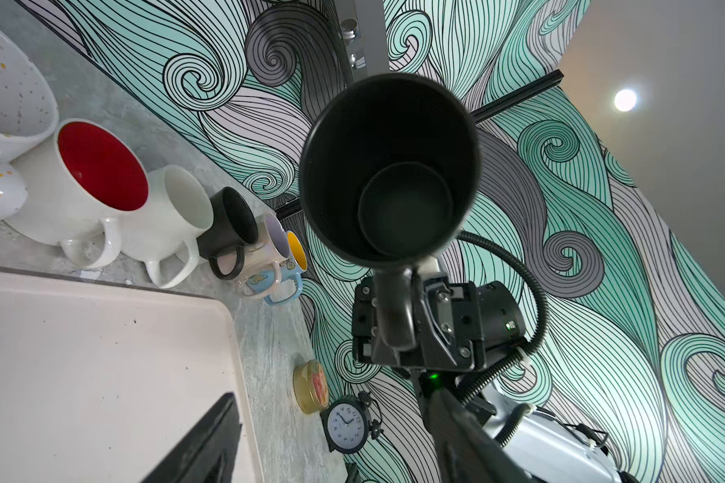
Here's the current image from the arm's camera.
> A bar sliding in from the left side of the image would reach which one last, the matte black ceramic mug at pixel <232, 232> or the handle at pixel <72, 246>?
the matte black ceramic mug
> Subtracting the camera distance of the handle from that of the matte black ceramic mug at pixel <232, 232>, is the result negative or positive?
positive
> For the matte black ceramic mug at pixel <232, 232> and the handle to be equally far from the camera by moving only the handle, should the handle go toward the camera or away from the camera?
away from the camera
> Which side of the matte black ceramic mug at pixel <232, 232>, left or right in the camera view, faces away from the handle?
right
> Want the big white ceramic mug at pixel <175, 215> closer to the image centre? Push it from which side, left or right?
left
